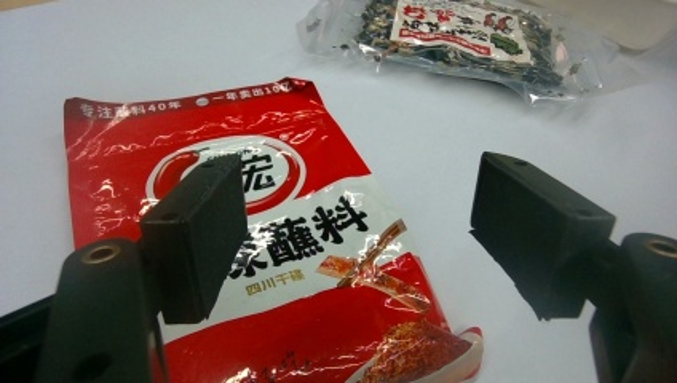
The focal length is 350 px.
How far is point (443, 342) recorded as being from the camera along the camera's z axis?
13.6 centimetres

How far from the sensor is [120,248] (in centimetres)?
7.1

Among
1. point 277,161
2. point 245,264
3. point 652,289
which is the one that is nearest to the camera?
point 652,289

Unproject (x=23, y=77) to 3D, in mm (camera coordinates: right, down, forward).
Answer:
(-212, -77, 232)

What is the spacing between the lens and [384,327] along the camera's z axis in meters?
0.137

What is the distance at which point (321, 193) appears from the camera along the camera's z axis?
195mm

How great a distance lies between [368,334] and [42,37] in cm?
32.0

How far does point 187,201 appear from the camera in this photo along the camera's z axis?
7.9 cm

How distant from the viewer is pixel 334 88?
0.262 metres

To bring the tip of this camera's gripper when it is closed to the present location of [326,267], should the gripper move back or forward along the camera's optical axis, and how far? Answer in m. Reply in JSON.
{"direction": "forward", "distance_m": 0.054}

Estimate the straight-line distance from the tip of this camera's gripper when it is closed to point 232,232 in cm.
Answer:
3.9

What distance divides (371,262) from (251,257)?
2.22 inches

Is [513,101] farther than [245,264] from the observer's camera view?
Yes

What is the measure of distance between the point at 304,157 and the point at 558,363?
0.166 meters

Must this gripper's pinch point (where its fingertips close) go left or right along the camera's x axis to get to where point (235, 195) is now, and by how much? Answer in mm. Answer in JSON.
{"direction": "left", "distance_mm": 34}

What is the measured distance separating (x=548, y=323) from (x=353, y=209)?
0.362 feet

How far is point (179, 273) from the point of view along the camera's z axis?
0.074 m

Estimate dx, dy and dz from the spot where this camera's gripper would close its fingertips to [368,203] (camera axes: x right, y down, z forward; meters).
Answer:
(0.011, 0.011, 0.082)

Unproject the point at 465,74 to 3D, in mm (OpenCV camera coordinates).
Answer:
(99, -92, 269)

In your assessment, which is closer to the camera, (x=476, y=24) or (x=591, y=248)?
(x=591, y=248)

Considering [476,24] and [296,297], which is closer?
[296,297]

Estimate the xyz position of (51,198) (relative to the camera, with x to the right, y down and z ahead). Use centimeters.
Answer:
(-14.9, 0.4, 17.8)

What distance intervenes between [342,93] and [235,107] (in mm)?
79

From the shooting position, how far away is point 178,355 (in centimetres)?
12.4

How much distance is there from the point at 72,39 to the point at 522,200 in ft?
1.087

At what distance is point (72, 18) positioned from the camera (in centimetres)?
28.2

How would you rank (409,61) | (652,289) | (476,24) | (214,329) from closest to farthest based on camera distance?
1. (652,289)
2. (214,329)
3. (409,61)
4. (476,24)
